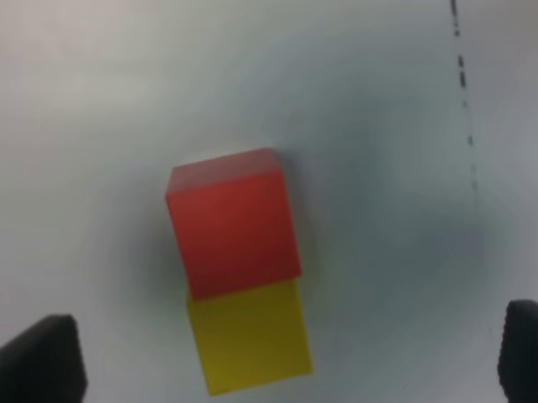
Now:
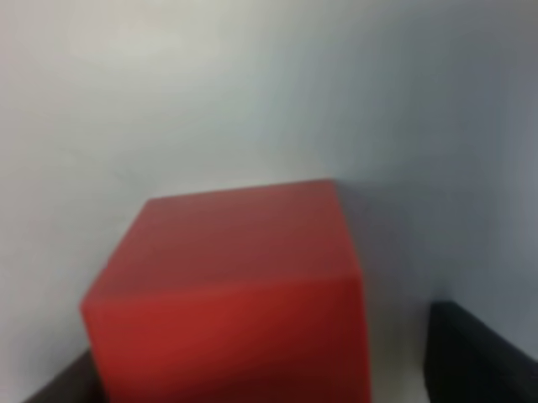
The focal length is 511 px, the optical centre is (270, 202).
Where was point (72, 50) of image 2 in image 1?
[90, 91]
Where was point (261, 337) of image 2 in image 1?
[209, 211]
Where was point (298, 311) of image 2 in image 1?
[224, 196]
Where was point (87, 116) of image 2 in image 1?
[100, 126]
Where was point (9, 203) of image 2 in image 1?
[57, 181]
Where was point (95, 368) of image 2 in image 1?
on the gripper
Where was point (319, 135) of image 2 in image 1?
[227, 123]
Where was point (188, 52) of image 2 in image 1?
[152, 86]
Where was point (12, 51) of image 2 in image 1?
[57, 95]
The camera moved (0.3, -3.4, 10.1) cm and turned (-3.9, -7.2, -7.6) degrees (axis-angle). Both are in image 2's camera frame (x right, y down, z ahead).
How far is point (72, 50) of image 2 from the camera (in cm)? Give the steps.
Same point in image 1: (90, 91)
Lens distortion: small
Corrected for the turn = (90, 91) rotated by (3.9, 7.2, 7.6) degrees = (175, 40)
Parallax in x = 175 - 72 = 103 px
Pixels from centre = 175 - 270 = -95 px
Depth = (focal length * move right - pixels from centre * move ahead) / parallax = (511 * 0.3 - (-95) * 10.1) / 103 = (153.3 - (-959.5)) / 103 = 1112.8 / 103 = 10.8 cm
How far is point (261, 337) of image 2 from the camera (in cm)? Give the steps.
Same point in image 1: (209, 211)
Lens distortion: small
Corrected for the turn = (209, 211) rotated by (3.9, 7.2, 7.6) degrees = (275, 172)
Parallax in y = 172 - 337 = -165 px
Pixels from centre = 172 - 202 = -30 px
Depth = (focal length * move down - pixels from centre * move ahead) / parallax = (511 * (-3.4) - (-30) * 10.1) / (-165) = (-1737.4 - (-303)) / (-165) = -1434.4 / (-165) = 8.7 cm
